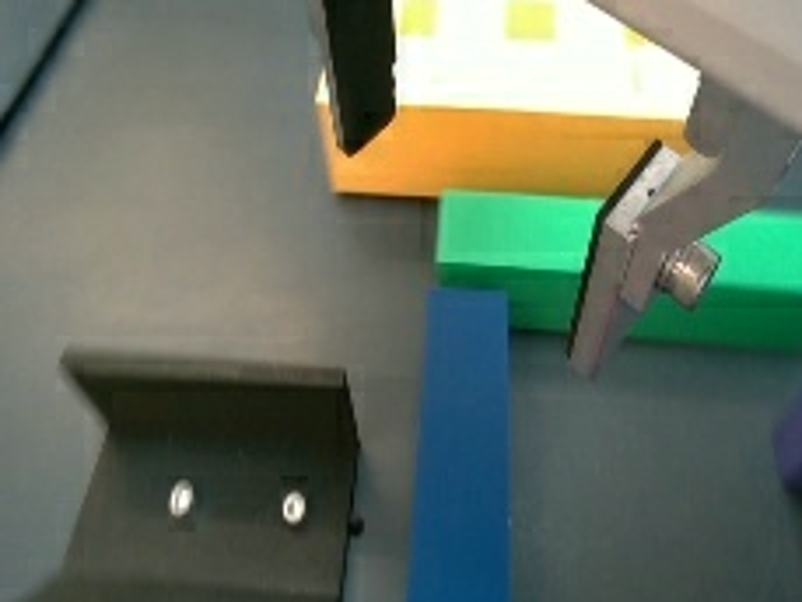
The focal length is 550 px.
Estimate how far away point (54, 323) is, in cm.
29.0
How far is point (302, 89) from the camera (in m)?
0.376
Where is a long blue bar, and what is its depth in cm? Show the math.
Pixel: (457, 526)
Edges: (415, 535), (509, 535)
Size in pixels = 509 - 415 = 94 px
Physical size ≈ 3.5 cm
Depth = focal length · physical size / size in pixels = 550 · 3.5 / 94 = 20.5 cm
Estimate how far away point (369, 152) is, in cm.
30.7
